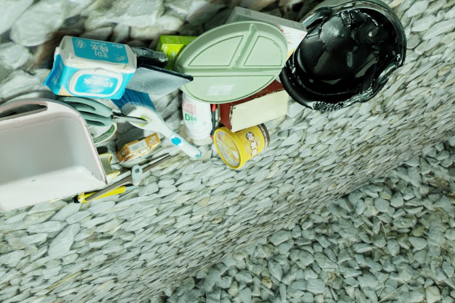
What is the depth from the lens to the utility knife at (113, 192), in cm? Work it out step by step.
Edges: (74, 199), (136, 186)
Real size across the line of sight ≈ 17.0 cm
Apparent size = √((136 − 74)² + (199 − 186)²) = 63 px
Focal length ≈ 510 px
Distance = focal length × real size / apparent size = 510 × 17.0 / 63 = 137.6 cm
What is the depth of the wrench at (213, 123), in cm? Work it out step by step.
Edges: (213, 103), (212, 138)
Real size across the line of sight ≈ 8.2 cm
Apparent size = √((213 − 212)² + (138 − 103)²) = 35 px
Distance = focal length × real size / apparent size = 510 × 8.2 / 35 = 119.5 cm
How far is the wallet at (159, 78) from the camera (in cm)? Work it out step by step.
Edges: (136, 67), (191, 80)
Real size across the line of sight ≈ 10.3 cm
Apparent size = √((191 − 136)² + (80 − 67)²) = 57 px
Distance = focal length × real size / apparent size = 510 × 10.3 / 57 = 92.2 cm
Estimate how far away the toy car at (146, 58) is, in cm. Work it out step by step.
Edges: (133, 52), (167, 56)
Real size across the line of sight ≈ 6.1 cm
Apparent size = √((167 − 133)² + (56 − 52)²) = 34 px
Distance = focal length × real size / apparent size = 510 × 6.1 / 34 = 91.5 cm
